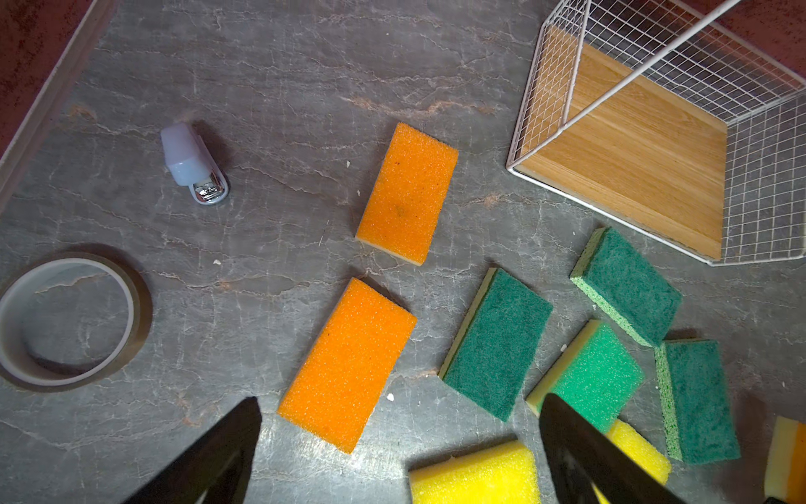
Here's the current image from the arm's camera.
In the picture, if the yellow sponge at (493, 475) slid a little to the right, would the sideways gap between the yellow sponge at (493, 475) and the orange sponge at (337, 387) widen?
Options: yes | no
yes
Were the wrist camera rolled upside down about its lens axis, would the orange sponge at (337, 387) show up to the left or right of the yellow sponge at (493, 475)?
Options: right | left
right
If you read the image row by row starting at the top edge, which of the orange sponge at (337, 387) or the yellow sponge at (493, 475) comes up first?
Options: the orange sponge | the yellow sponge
the orange sponge
